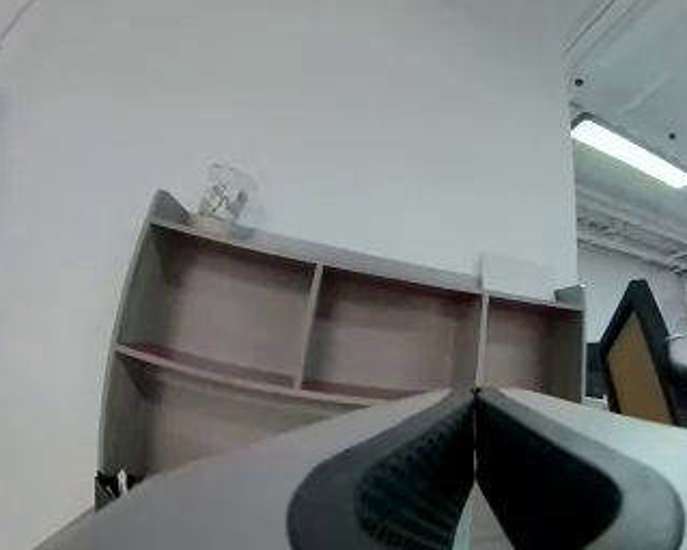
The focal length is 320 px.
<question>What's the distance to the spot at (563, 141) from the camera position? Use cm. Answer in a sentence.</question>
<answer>The range from the camera to the spot at (563, 141) is 80.4 centimeters.</answer>
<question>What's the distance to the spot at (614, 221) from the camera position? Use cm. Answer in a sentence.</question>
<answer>The range from the camera to the spot at (614, 221) is 285.6 centimeters.</answer>
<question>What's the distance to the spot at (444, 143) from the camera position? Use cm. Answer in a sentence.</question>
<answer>The range from the camera to the spot at (444, 143) is 77.0 centimeters.</answer>
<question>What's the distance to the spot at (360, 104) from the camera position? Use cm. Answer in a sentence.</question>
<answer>The range from the camera to the spot at (360, 104) is 77.5 centimeters.</answer>
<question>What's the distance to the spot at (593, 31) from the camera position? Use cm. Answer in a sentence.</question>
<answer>The range from the camera to the spot at (593, 31) is 110.0 centimeters.</answer>
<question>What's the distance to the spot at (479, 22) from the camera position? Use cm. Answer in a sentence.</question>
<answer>The range from the camera to the spot at (479, 22) is 87.7 centimeters.</answer>
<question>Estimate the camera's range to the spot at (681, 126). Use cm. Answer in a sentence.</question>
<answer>The distance between the lens and the spot at (681, 126) is 133.0 centimeters.</answer>
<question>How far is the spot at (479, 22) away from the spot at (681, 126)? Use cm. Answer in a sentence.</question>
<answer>The spot at (479, 22) and the spot at (681, 126) sit about 200.2 centimeters from each other.</answer>
